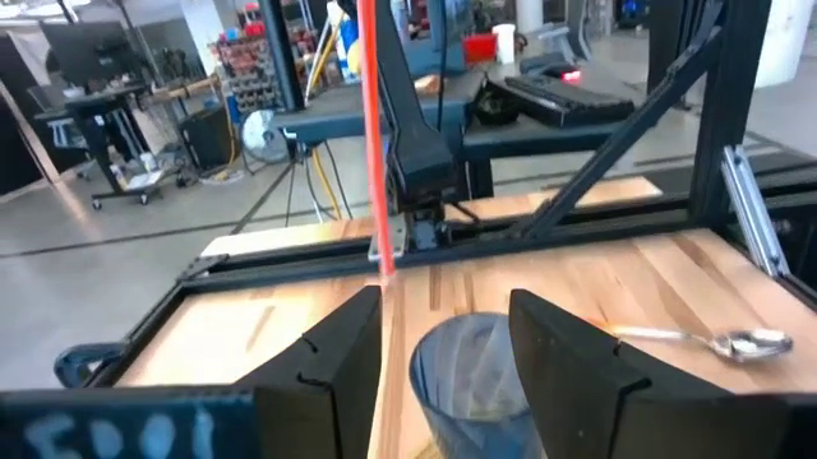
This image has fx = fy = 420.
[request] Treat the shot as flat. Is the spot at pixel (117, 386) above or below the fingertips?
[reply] below
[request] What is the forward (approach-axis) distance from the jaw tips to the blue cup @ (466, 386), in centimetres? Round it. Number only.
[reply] 14
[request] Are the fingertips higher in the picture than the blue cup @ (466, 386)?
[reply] yes
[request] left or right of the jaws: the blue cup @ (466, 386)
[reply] right
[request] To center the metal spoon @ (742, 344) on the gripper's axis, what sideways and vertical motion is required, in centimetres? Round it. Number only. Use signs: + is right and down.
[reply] 27, 15
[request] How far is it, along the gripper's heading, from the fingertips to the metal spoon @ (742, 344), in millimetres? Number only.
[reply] 202
